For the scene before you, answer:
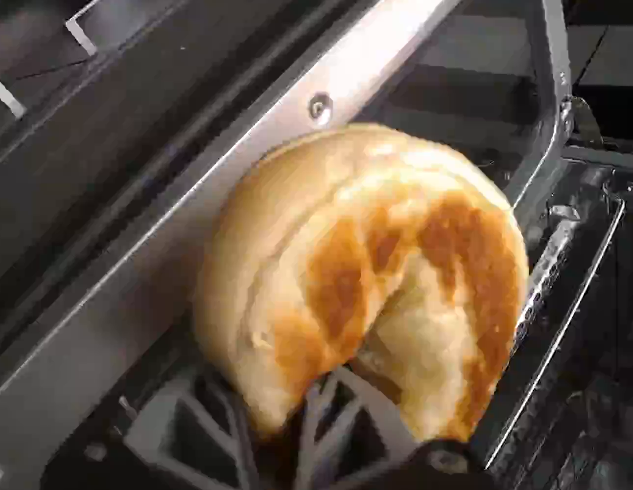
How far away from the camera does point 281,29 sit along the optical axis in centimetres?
22.9

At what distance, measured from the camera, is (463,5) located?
20.4 cm

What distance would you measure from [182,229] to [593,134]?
0.991 feet

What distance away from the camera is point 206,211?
0.455 feet

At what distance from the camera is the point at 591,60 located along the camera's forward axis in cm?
35.7

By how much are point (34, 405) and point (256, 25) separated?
0.19m

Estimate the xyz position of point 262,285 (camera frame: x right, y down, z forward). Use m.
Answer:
(-0.008, 0.006, 0.075)

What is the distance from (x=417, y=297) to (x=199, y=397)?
1.90 inches

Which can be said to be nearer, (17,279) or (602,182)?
(17,279)

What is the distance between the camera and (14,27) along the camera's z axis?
0.78 m

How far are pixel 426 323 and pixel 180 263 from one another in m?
0.07

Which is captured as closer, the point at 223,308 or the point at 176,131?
the point at 223,308

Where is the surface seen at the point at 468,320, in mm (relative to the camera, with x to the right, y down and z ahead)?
(35, 17, 110)

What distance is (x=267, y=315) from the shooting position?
0.249 feet

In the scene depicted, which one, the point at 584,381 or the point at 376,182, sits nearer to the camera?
the point at 376,182

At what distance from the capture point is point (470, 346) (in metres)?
0.11

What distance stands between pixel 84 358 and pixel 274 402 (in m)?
0.07

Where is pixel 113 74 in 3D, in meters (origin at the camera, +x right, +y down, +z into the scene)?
(-0.082, -0.070, 0.182)

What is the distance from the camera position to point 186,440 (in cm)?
7.9

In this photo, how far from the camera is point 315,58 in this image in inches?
6.11

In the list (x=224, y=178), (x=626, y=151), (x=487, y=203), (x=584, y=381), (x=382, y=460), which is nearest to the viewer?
(x=382, y=460)

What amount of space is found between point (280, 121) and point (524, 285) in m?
0.09

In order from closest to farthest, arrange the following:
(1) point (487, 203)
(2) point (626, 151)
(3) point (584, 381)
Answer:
(1) point (487, 203)
(2) point (626, 151)
(3) point (584, 381)
